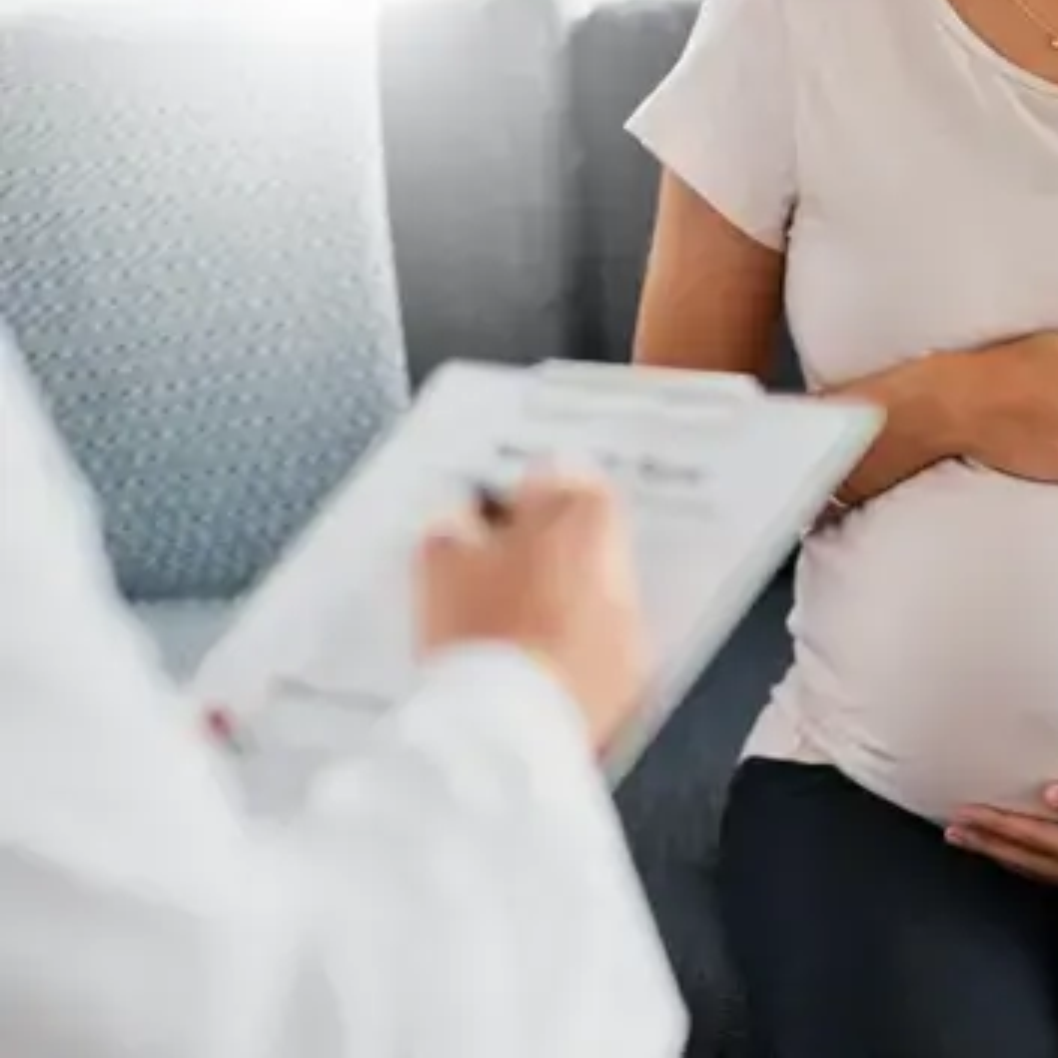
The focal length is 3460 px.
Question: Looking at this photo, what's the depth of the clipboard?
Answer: ~4.5 feet

